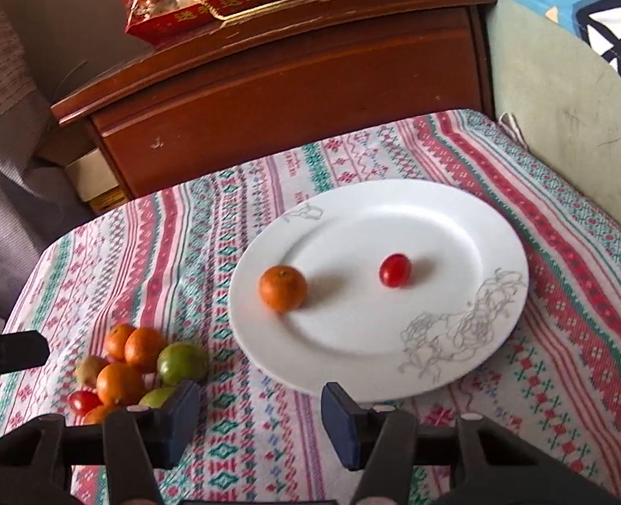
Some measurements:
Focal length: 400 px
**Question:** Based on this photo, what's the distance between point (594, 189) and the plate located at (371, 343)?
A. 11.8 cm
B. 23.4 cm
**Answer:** B. 23.4 cm

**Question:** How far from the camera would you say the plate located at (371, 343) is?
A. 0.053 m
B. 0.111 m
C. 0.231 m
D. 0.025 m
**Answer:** C. 0.231 m

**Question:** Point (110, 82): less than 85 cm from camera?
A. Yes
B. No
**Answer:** A. Yes

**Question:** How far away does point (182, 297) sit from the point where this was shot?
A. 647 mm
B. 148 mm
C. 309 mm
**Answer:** C. 309 mm

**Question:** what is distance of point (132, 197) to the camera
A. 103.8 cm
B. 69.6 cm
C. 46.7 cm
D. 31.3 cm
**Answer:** C. 46.7 cm

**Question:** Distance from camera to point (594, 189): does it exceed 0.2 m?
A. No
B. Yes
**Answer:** B. Yes

